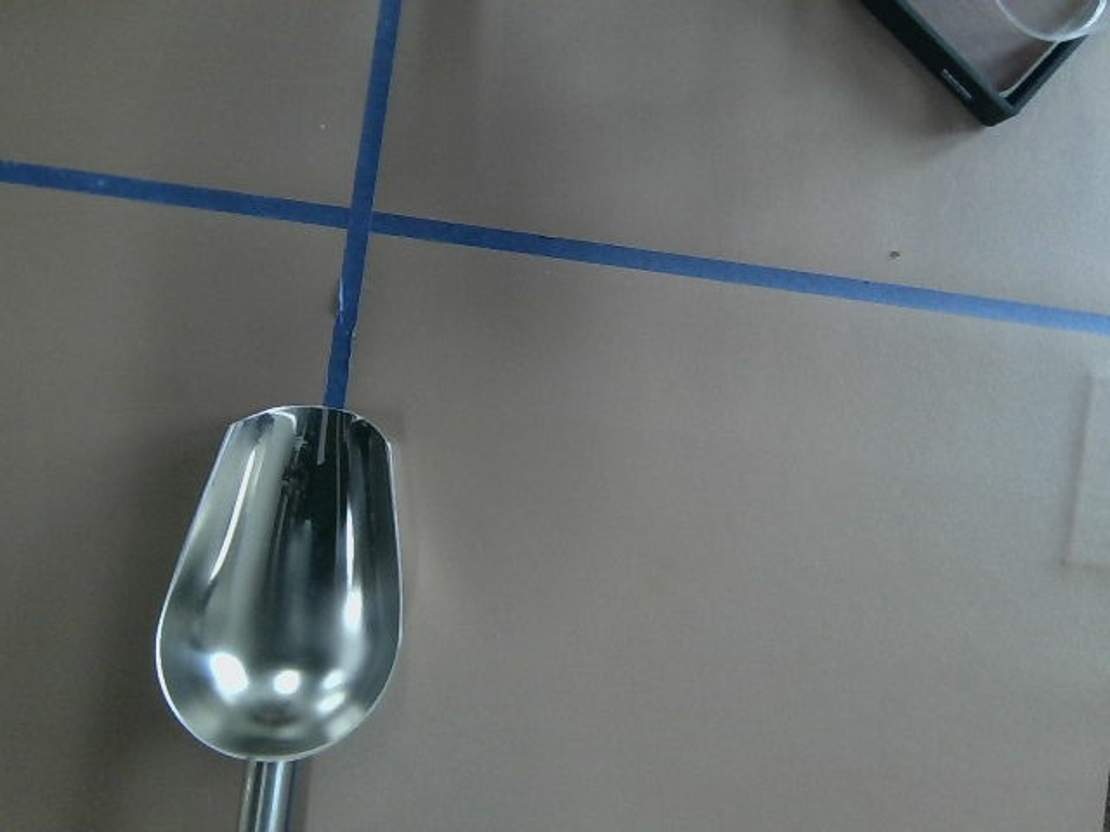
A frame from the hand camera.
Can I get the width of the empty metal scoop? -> 3.9 in
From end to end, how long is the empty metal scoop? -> 5.9 in
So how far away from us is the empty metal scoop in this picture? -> 13.5 in
